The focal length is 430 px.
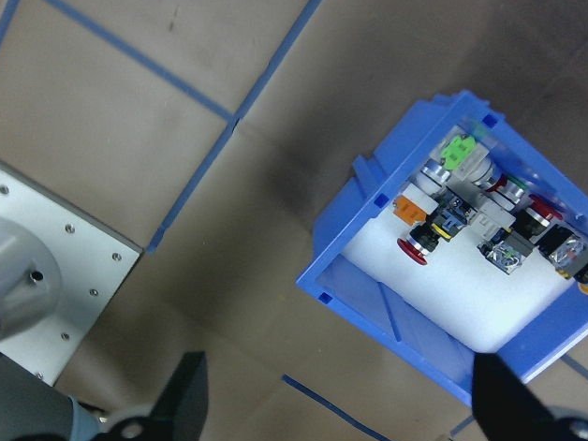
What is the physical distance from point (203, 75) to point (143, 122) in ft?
0.265

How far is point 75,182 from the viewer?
47.8 centimetres

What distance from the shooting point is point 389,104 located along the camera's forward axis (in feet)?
1.436

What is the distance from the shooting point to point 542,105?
432 millimetres

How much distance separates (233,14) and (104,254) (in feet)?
0.976

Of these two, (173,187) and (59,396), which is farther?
(173,187)

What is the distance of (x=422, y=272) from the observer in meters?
0.488

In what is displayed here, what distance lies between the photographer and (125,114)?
45.1 centimetres

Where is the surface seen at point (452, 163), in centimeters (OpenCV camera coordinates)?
(14.3, -5.1, 39.0)

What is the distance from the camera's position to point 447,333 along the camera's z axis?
50.6 centimetres

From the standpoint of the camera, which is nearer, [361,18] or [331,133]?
[361,18]

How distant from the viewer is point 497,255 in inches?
17.02

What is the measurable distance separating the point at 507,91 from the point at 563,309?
0.243m

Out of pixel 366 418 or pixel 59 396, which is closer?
pixel 59 396

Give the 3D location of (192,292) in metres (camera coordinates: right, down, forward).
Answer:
(-0.122, 0.087, 0.522)

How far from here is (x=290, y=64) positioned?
0.428 m

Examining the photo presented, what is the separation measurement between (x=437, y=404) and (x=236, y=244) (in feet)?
1.109

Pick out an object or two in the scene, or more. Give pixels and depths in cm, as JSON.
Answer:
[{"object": "button box", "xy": [386, 307], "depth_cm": 43.5}]
